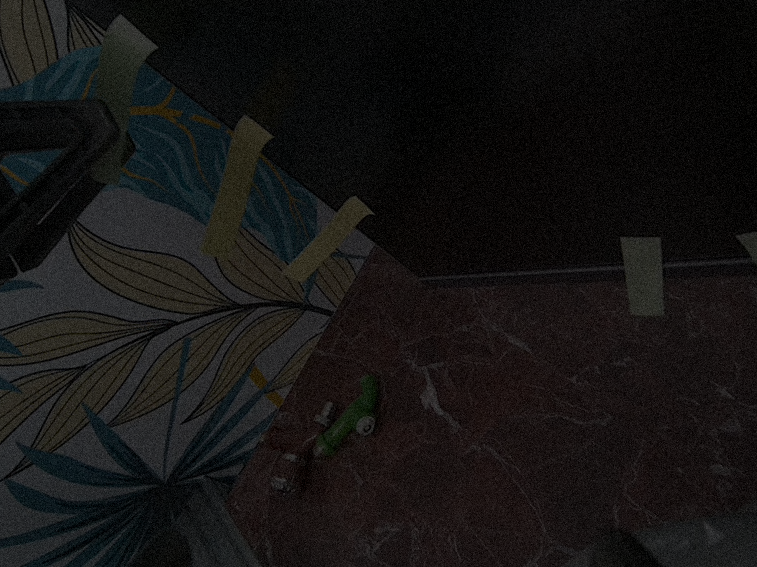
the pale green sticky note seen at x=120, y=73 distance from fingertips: 237 mm
